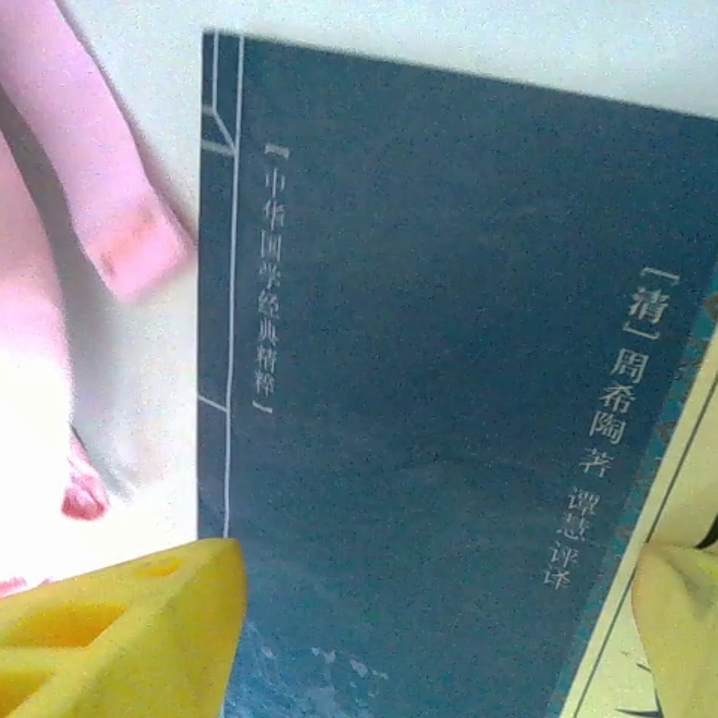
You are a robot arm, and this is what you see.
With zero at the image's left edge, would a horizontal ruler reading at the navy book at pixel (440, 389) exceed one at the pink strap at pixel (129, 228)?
yes
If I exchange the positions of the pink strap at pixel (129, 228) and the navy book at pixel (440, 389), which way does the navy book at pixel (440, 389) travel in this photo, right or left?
left
